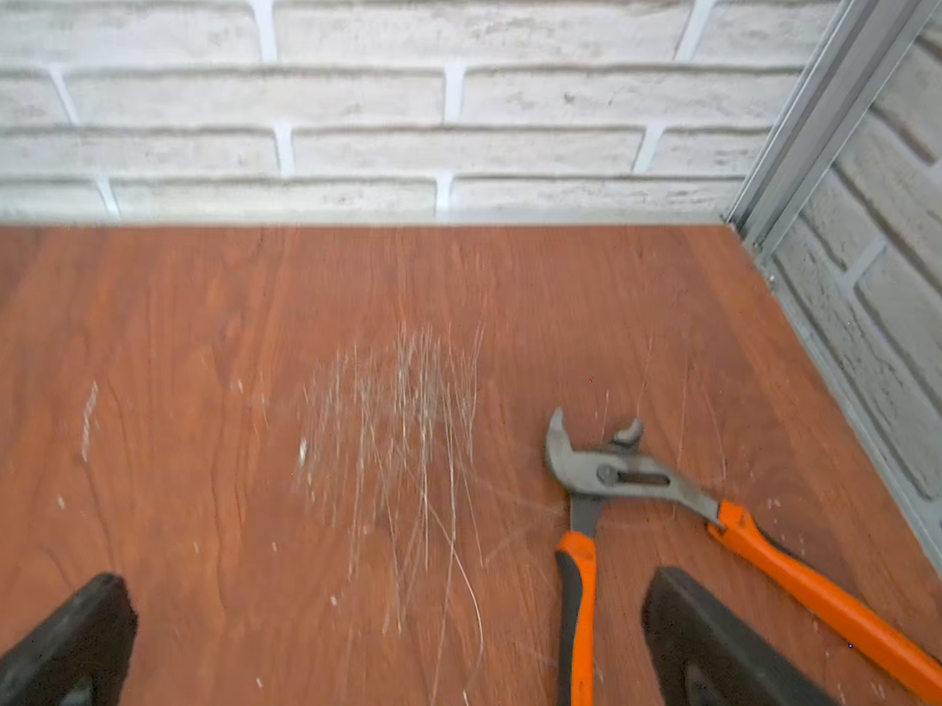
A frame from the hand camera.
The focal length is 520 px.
1. Could you estimate how far the pliers at column 609, row 473 is from the fingertips of the gripper?
a: 23 cm b: 94 cm c: 46 cm
a
